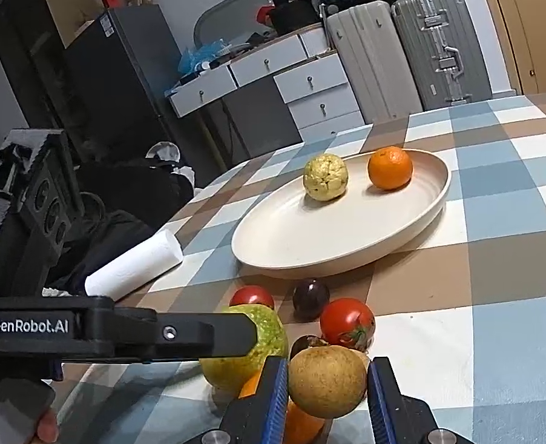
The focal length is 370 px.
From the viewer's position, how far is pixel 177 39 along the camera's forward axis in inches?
100.71

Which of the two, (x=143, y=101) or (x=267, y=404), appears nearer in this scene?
(x=267, y=404)

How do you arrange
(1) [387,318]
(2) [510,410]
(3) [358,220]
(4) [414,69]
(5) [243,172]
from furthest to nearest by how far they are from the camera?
(4) [414,69]
(5) [243,172]
(3) [358,220]
(1) [387,318]
(2) [510,410]

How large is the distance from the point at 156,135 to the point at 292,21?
1121mm

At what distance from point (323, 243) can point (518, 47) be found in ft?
8.458

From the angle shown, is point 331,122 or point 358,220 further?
point 331,122

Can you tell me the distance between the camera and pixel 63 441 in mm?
240

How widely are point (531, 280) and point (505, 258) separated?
0.095 feet

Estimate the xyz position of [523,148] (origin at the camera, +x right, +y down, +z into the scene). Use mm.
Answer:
(264, -91, 329)

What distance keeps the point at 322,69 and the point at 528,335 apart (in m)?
1.936

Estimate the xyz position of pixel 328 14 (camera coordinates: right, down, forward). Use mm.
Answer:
(253, -1114, 1744)

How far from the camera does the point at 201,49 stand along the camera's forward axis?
2293 mm

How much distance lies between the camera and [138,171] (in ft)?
3.320

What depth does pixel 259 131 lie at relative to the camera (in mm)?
2681

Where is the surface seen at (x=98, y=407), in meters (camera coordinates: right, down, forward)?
(-0.153, 0.147, 0.261)

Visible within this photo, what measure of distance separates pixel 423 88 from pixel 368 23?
1.445ft

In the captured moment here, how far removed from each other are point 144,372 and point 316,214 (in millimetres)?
227

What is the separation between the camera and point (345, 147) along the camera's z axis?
22.70 inches

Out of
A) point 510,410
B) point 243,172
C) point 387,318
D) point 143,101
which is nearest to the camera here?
point 510,410

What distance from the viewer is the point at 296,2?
5.767ft

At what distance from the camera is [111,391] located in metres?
0.274

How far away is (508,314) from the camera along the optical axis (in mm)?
167

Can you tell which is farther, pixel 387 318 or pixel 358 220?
pixel 358 220
